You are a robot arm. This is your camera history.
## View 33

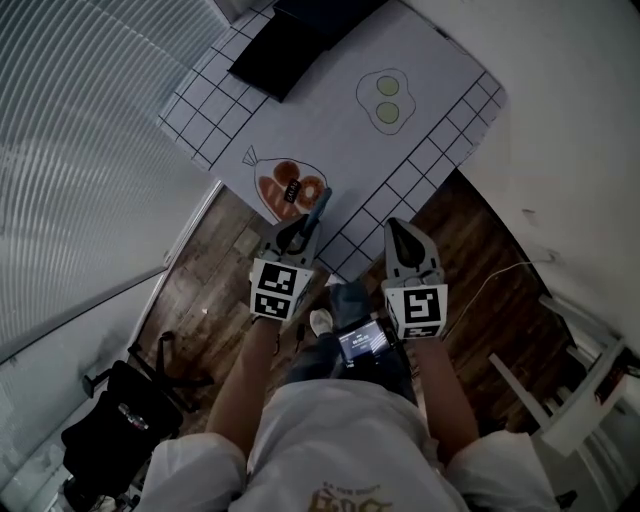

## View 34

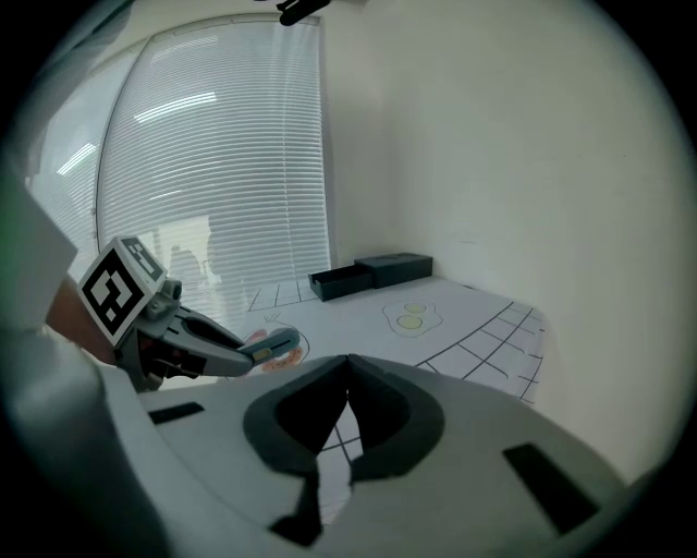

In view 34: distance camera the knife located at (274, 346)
Around 0.179 m.
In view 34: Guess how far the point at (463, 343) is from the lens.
Around 0.211 m.
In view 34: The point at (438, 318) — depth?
Around 0.287 m.
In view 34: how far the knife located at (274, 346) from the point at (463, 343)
Around 0.265 m.
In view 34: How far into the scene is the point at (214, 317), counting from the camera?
Around 0.552 m.
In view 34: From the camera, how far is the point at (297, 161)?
Around 0.544 m.
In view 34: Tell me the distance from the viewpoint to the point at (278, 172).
Around 0.532 m.
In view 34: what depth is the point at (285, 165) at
Around 0.534 m.
